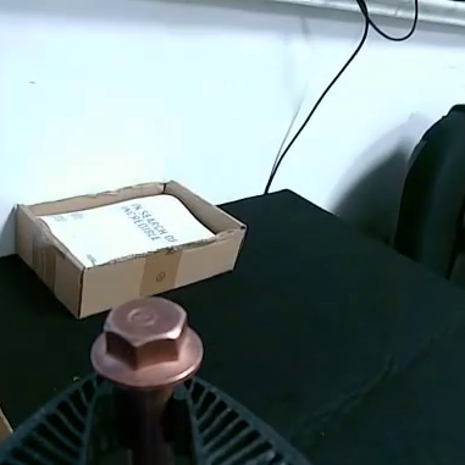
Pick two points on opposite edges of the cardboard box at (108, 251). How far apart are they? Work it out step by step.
Physical size ≈ 20.6 cm
Endpoints: (29, 265), (245, 228)
Size in pixels = √((245 − 29)² + (265 − 228)²) = 219 px
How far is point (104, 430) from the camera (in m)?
0.11
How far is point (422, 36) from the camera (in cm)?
82.4
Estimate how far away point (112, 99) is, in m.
0.49
